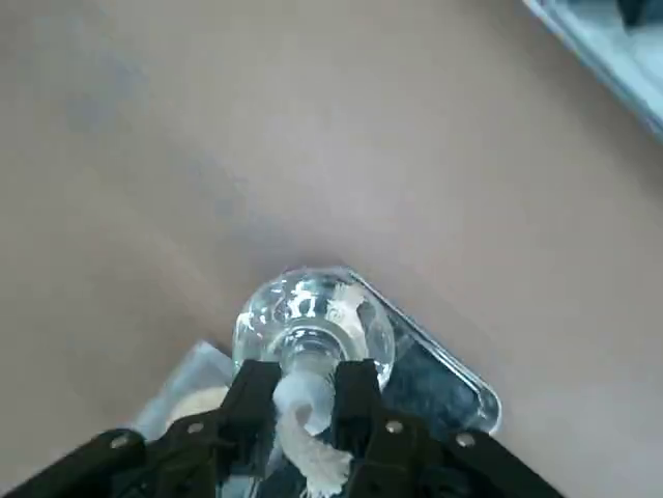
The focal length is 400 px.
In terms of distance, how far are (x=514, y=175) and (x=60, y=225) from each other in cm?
41.9

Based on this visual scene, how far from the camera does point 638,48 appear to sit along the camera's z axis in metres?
0.35

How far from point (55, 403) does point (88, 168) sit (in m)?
0.22

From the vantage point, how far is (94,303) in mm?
372

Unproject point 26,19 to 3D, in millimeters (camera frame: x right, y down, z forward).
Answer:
(-283, -215, 366)

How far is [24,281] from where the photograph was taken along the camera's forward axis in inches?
14.71

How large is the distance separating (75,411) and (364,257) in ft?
1.01

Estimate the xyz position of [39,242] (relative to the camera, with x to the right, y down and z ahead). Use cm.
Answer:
(-27.6, -1.0, 37.2)

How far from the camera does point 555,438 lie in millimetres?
361

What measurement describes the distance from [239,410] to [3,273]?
38.8 cm

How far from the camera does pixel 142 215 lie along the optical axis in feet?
1.21

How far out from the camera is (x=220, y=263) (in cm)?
36.7

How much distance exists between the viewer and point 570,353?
359 mm

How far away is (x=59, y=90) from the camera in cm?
36.7

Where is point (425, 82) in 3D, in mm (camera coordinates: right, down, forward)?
(81, -152, 356)

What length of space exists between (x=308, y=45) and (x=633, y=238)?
0.34 meters

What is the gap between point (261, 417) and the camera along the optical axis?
10.9 centimetres

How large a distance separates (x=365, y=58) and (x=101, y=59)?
0.24 m
